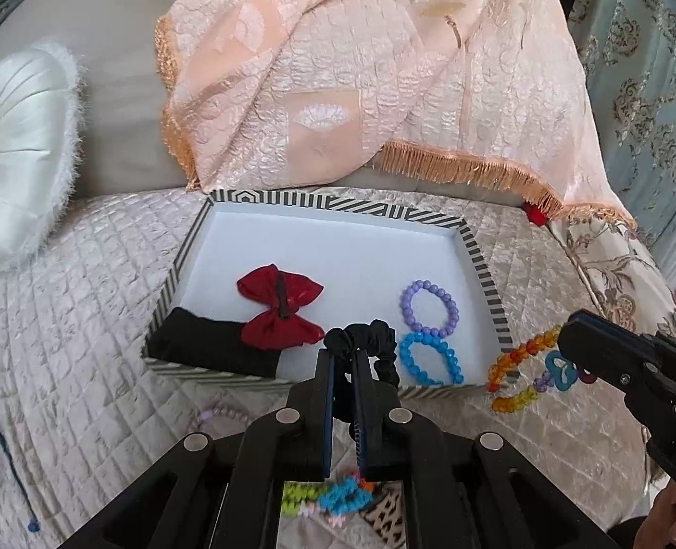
the spot at column 142, row 204 depth value	382mm
the spot at column 279, row 77 z distance from camera	327mm
the spot at column 503, row 71 vs the spot at column 284, row 539 nearer camera	the spot at column 284, row 539
which nearer the spot at column 376, row 517 vs the spot at column 321, row 225	the spot at column 376, row 517
